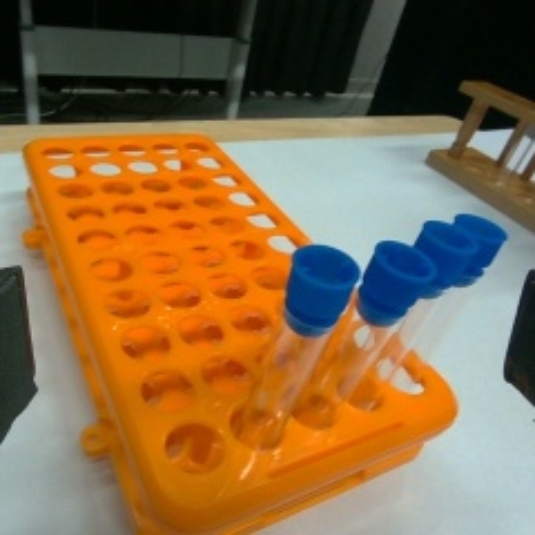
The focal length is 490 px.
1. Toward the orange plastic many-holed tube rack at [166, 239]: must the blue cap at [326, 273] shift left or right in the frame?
left
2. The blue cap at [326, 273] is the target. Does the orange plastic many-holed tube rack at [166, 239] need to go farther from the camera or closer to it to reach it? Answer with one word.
closer
